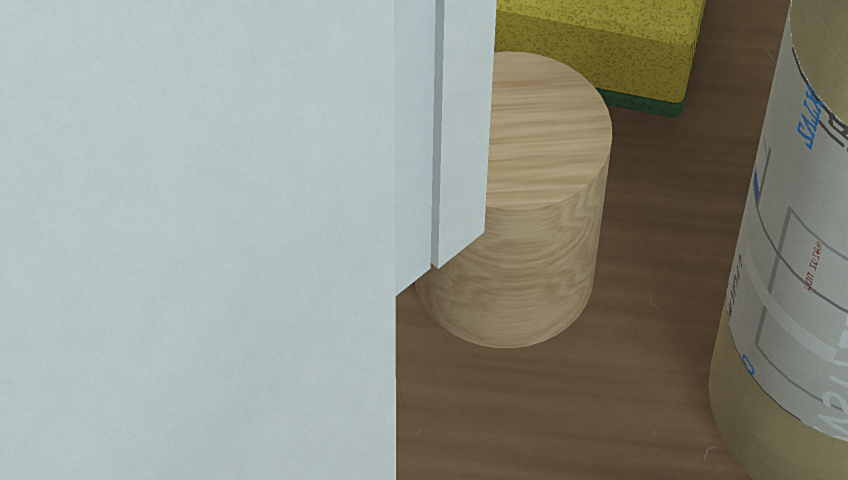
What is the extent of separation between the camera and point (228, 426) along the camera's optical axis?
33.5cm

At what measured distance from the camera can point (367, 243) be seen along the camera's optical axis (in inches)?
12.99

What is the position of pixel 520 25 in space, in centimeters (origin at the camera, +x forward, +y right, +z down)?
(62.3, 2.7, -5.9)

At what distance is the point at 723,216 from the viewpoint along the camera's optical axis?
62.2 cm

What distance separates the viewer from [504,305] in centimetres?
58.0

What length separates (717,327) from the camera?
0.60 m

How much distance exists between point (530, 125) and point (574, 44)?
0.07 meters

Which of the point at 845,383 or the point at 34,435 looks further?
the point at 845,383

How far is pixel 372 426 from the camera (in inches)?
14.78

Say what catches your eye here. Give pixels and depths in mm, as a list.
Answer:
- cylinder [530,210]: 545 mm

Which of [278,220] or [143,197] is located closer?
[143,197]

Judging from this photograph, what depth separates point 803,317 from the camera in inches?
20.06

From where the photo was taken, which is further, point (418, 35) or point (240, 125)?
point (418, 35)

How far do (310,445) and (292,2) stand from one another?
0.356 ft

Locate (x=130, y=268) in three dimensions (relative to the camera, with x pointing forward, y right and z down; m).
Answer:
(0.285, -0.037, 0.004)

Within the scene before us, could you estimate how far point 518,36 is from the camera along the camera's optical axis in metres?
0.63

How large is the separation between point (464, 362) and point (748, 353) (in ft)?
0.28

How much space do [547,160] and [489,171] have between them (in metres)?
0.01
